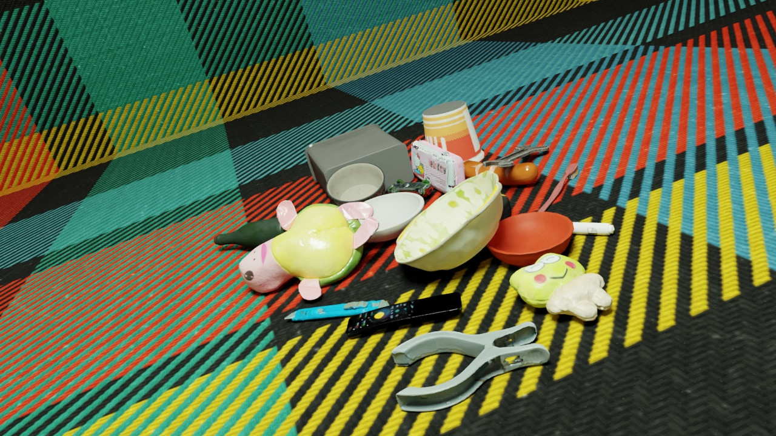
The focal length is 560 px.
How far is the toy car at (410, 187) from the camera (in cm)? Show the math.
Opposite edges: (389, 186), (432, 190)
Real span ≈ 8.3 cm
Span in the image = √((432 − 389)² + (190 − 186)²) = 43 px
Distance = focal length × real span ÷ span in the image = 560 × 8.3 ÷ 43 = 108.1 cm
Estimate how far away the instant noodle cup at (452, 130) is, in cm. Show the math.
Opposite edges: (424, 111), (483, 158)
Real span ≈ 16.3 cm
Span in the image = √((483 − 424)² + (158 − 111)²) = 75 px
Distance = focal length × real span ÷ span in the image = 560 × 16.3 ÷ 75 = 121.7 cm
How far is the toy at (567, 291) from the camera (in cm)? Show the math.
Opposite edges: (516, 271), (610, 307)
Real span ≈ 11.8 cm
Span in the image = √((610 − 516)² + (307 − 271)²) = 101 px
Distance = focal length × real span ÷ span in the image = 560 × 11.8 ÷ 101 = 65.4 cm
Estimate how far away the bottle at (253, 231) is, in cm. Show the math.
Opposite edges: (216, 244), (277, 219)
Real span ≈ 12.6 cm
Span in the image = √((277 − 216)² + (244 − 219)²) = 66 px
Distance = focal length × real span ÷ span in the image = 560 × 12.6 ÷ 66 = 106.9 cm
